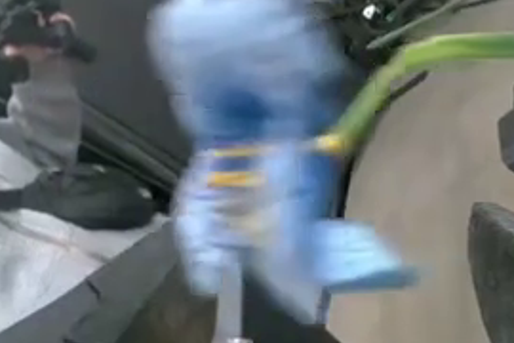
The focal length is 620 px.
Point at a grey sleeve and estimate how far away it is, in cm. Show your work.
Pixel: (40, 128)
Endpoints: (17, 83), (78, 140)
Span in the image = sqrt((78 - 17)^2 + (140 - 83)^2) = 83 px
Real span: about 11.4 cm
Distance = focal length * real span / span in the image = 620 * 11.4 / 83 = 85.2 cm
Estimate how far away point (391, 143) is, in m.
2.554
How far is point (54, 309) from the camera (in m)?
0.067
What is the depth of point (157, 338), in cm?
7.1
